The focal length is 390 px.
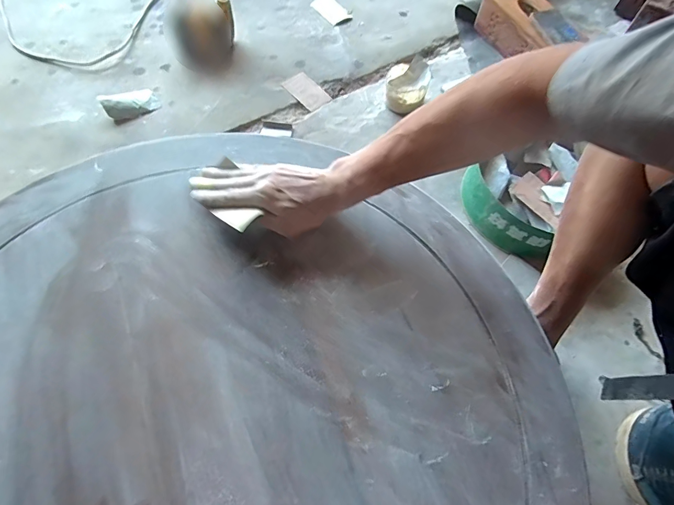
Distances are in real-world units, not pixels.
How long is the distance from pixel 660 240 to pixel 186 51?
96.7 centimetres

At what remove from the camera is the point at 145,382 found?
1.324ft

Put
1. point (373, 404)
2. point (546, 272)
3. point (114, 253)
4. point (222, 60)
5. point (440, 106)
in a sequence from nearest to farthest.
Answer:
point (440, 106)
point (373, 404)
point (114, 253)
point (546, 272)
point (222, 60)

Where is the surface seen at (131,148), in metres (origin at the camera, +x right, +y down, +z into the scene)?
(-0.278, -0.141, 0.530)

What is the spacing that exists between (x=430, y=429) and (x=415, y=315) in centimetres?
12.1

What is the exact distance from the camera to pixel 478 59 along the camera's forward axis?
0.975 meters

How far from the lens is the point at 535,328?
44.7 cm

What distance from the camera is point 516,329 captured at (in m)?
0.444

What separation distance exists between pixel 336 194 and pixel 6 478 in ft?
1.363

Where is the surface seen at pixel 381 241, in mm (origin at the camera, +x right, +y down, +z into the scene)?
(57, -14, 486)

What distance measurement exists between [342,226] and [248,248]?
12.0 cm

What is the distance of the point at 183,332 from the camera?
0.425 metres

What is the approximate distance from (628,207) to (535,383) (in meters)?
0.225

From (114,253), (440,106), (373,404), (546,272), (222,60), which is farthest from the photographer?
(222,60)

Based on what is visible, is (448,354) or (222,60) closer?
(448,354)

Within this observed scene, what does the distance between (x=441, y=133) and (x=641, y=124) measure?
16.0 cm

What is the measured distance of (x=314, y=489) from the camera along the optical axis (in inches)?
14.63

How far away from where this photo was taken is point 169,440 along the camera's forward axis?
385 mm

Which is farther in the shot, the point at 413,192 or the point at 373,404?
the point at 413,192

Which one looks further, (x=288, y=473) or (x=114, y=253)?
(x=114, y=253)

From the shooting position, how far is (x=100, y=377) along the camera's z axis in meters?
0.403

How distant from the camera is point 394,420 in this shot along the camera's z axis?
0.400 metres

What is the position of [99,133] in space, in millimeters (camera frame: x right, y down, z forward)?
(-505, -254, 835)
